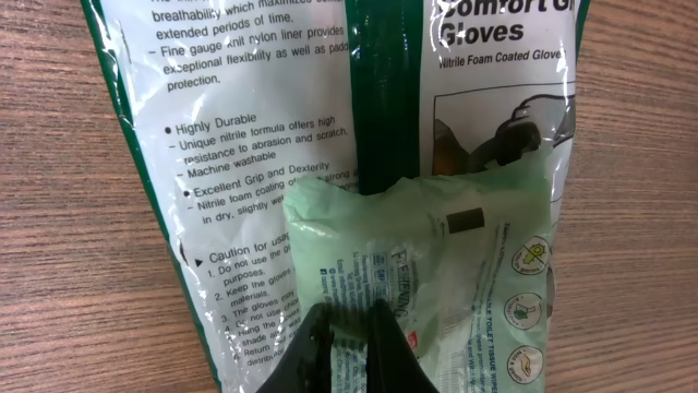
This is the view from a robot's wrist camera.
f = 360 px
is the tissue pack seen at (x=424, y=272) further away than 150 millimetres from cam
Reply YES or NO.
NO
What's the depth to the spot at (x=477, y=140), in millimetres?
Approximately 107 millimetres.
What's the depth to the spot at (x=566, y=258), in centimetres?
Depth: 15.5 centimetres.
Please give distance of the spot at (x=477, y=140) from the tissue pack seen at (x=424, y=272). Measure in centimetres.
4.4 centimetres
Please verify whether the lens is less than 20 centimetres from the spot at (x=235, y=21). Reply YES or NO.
YES
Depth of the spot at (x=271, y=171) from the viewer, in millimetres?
92 millimetres.
